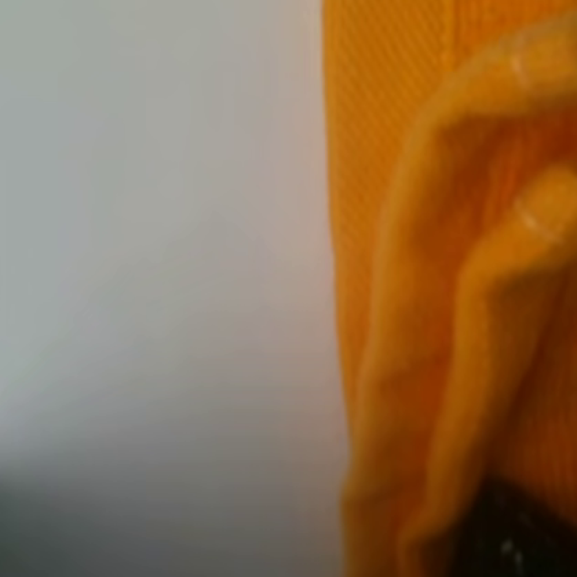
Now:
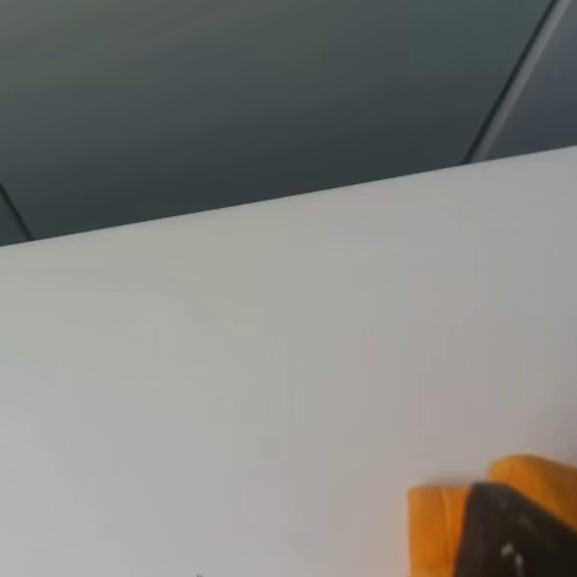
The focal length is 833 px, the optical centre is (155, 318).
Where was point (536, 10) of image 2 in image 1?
out of view
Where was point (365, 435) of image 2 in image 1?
out of view
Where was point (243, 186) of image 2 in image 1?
out of view
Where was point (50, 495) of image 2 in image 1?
out of view
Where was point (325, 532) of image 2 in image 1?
[213, 82]
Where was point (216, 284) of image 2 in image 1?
out of view
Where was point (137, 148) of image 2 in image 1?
out of view
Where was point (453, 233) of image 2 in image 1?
out of view
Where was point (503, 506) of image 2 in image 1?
on the gripper
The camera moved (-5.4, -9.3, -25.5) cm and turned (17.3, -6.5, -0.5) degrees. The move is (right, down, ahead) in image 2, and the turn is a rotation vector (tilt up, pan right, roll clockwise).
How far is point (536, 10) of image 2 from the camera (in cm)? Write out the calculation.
Match in image 1: out of view, so can't triangulate
Estimated depth ≈ 45.2 cm
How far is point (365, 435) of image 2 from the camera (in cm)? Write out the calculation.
Match in image 1: out of view, so can't triangulate
Estimated depth ≈ 38.7 cm
